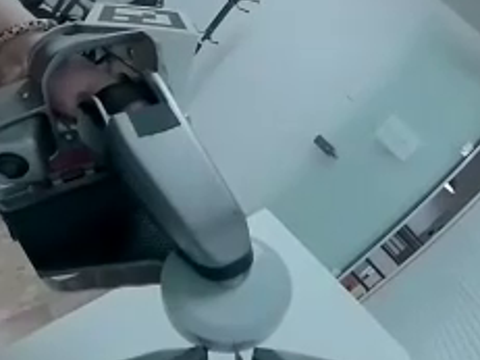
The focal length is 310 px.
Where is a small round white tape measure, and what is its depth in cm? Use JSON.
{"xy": [229, 290], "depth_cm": 11.7}
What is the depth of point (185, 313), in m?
0.111
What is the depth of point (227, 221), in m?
0.118
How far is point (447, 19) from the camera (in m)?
1.871
